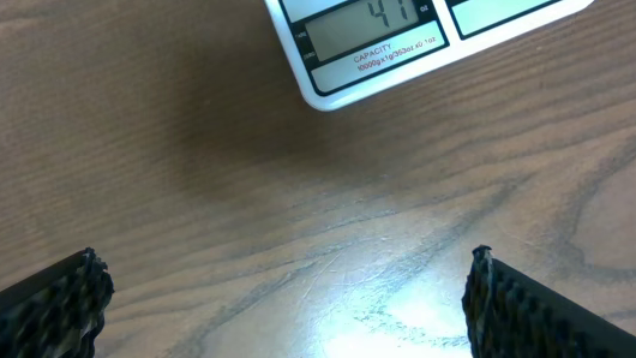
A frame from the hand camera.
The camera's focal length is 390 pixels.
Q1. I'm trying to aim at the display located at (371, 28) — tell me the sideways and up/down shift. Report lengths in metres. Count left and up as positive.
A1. -0.040, 0.039

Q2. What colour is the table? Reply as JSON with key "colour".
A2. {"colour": "brown"}

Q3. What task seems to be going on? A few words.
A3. Possibly weighing something on a scale

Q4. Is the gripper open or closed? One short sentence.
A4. The gripper is open.

